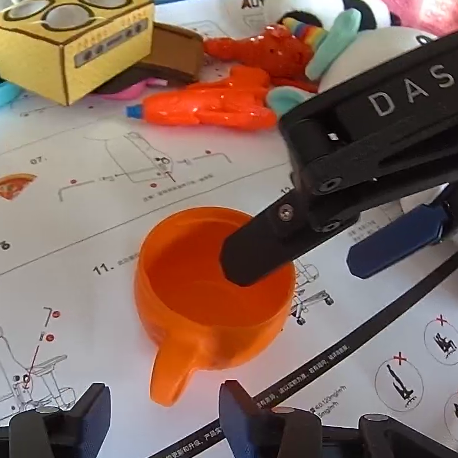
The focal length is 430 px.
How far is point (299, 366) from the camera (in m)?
0.201
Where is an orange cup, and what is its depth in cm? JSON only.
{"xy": [182, 258], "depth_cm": 18.7}
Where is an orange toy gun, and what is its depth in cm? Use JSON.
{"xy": [233, 100], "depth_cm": 29.2}
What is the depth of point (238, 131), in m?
0.307
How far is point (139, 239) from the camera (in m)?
0.243
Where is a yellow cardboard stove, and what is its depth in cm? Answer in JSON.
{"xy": [58, 44], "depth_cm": 24.3}
